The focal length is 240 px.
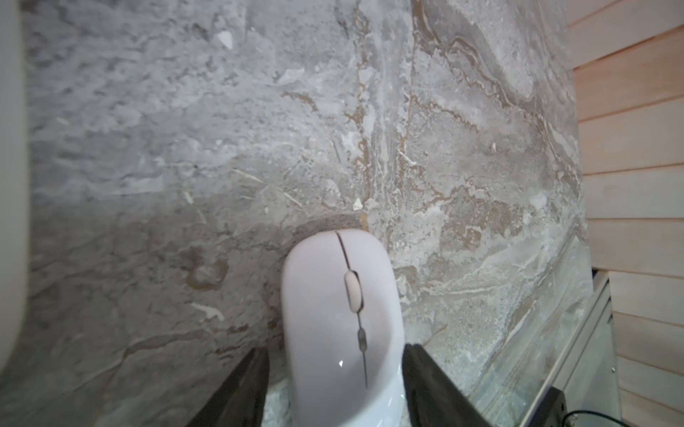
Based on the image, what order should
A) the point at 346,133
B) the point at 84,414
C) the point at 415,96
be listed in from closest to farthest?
1. the point at 84,414
2. the point at 346,133
3. the point at 415,96

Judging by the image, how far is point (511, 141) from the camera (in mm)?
208

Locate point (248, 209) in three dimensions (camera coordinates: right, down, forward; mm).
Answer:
(-36, -4, 98)

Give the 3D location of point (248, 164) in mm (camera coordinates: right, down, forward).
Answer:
(-36, -20, 97)

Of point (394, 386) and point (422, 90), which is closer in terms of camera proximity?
point (394, 386)

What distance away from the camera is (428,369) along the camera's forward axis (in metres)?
0.076

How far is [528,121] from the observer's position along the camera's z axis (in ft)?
0.732

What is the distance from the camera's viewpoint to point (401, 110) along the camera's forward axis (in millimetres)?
140

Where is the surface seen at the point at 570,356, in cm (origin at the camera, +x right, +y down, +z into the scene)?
(28.9, 15.9, 29.4)

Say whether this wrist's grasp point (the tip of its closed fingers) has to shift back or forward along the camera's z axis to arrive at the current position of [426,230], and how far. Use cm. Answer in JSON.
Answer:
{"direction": "forward", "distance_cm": 6.0}

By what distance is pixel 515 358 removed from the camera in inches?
8.74

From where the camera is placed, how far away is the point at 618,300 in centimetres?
37.2

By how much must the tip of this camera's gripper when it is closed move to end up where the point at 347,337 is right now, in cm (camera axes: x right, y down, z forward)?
(0.4, -0.9, -0.5)

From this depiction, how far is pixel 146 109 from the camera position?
0.080 meters

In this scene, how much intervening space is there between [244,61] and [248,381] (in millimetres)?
108

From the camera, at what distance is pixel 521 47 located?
21.2cm

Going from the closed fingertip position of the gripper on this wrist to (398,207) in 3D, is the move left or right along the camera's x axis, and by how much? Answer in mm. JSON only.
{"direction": "right", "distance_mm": 37}

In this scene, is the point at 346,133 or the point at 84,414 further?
the point at 346,133

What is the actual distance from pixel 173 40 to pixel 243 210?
6.0 centimetres

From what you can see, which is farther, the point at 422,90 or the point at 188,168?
the point at 422,90

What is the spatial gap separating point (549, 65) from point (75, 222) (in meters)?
0.375

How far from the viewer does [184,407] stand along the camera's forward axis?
8.8 centimetres

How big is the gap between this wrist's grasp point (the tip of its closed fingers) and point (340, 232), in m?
0.046

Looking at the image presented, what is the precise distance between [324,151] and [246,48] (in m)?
0.049

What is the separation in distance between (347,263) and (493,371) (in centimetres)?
19.5

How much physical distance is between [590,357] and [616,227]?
0.577 feet

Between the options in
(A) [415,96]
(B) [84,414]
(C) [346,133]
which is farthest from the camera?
(A) [415,96]
